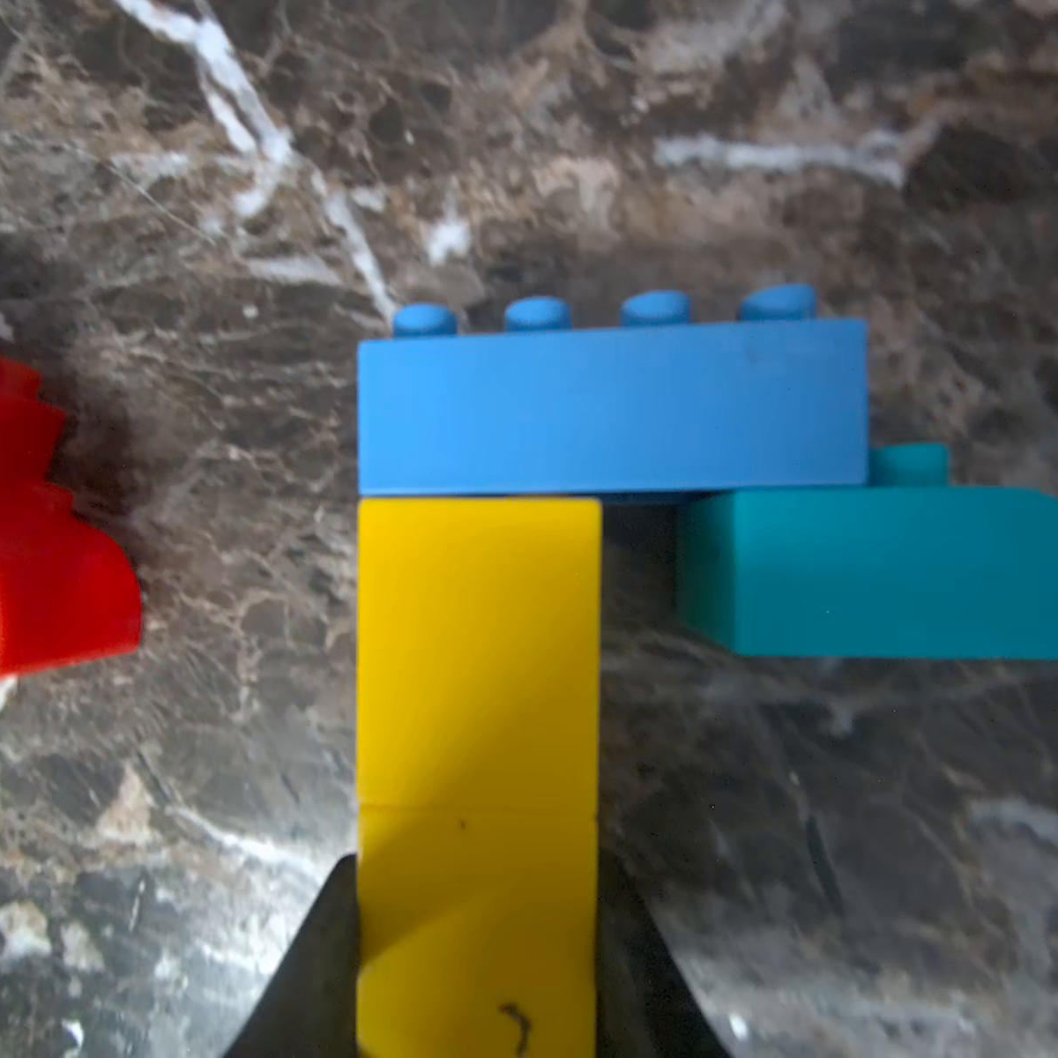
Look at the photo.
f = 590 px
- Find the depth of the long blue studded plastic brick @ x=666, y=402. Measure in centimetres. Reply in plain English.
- In camera coordinates, the long blue studded plastic brick @ x=666, y=402 has a depth of 7.4 cm.
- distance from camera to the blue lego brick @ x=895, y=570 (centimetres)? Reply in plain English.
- Along the camera's viewing axis, the blue lego brick @ x=895, y=570 is 7.1 cm out.
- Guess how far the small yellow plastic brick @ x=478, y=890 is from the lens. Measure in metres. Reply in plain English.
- Measured from the camera, the small yellow plastic brick @ x=478, y=890 is 0.079 m away.
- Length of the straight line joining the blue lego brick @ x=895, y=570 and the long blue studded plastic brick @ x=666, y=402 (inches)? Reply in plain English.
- The distance of the blue lego brick @ x=895, y=570 from the long blue studded plastic brick @ x=666, y=402 is about 1.3 in.
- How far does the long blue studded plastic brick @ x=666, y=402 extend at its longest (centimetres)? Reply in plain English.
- The longest measurement of the long blue studded plastic brick @ x=666, y=402 is around 6.4 cm.
